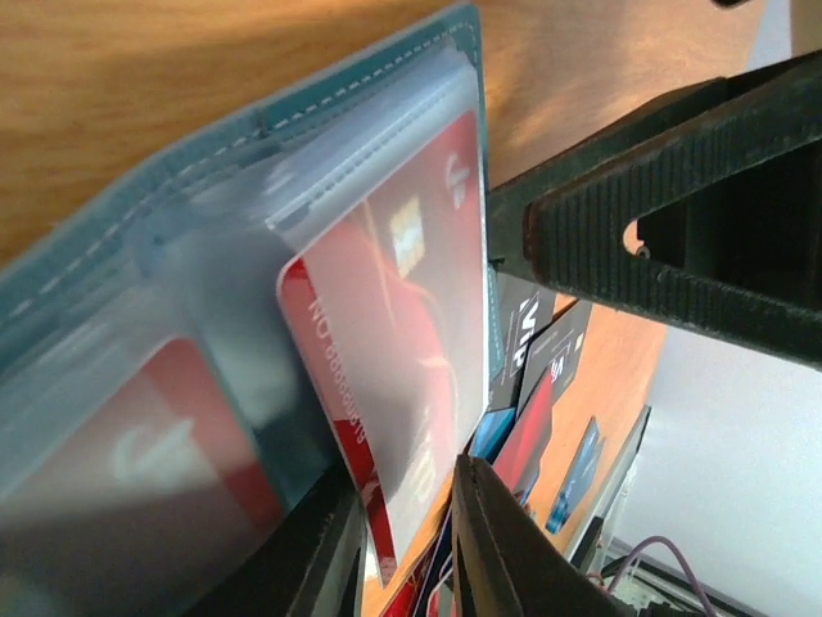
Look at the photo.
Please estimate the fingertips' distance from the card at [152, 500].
49 mm
